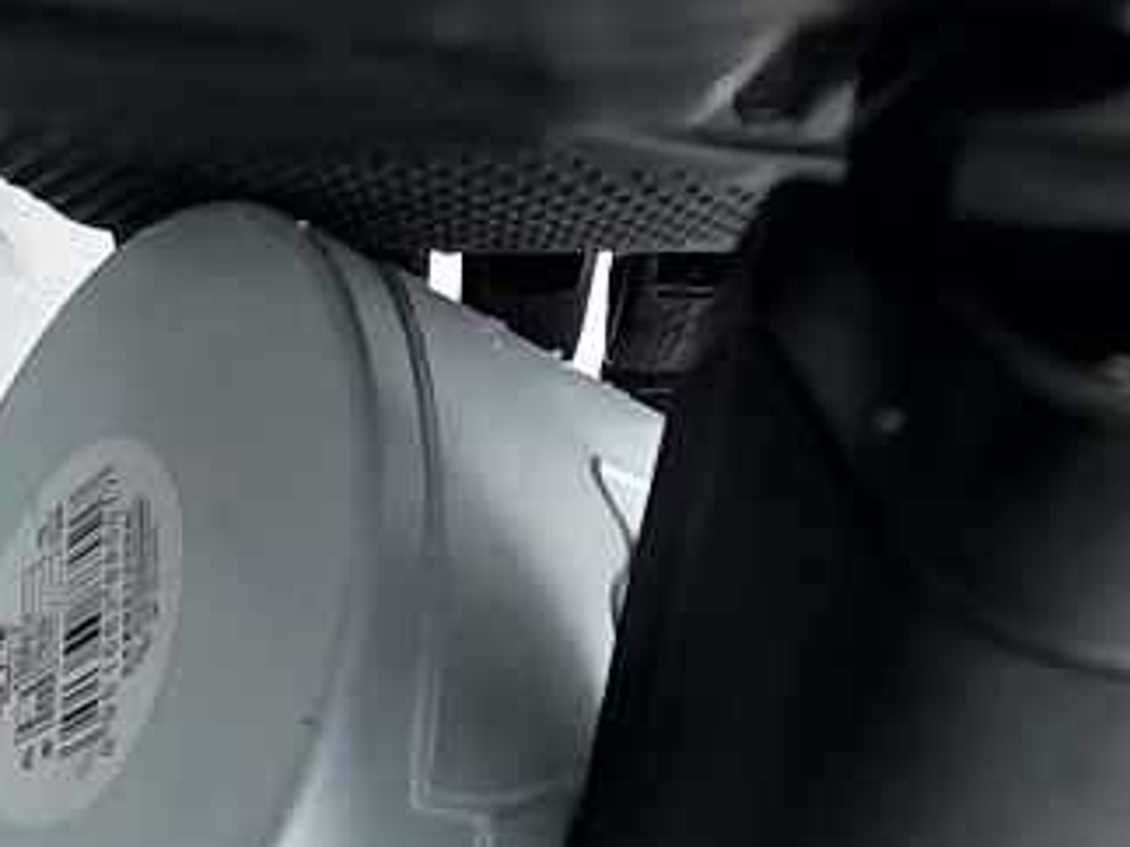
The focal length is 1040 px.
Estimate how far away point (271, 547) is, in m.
0.07
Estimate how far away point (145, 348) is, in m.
0.09
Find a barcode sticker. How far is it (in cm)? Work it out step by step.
Location: (82, 607)
Edges: (28, 825), (125, 438)
Apparent size = sqrt((125 - 28)**2 + (825 - 438)**2) = 399 px
Physical size ~ 3.2 cm
Depth = focal length * physical size / apparent size = 1040 * 3.2 / 399 = 8.3 cm
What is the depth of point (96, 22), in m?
0.05
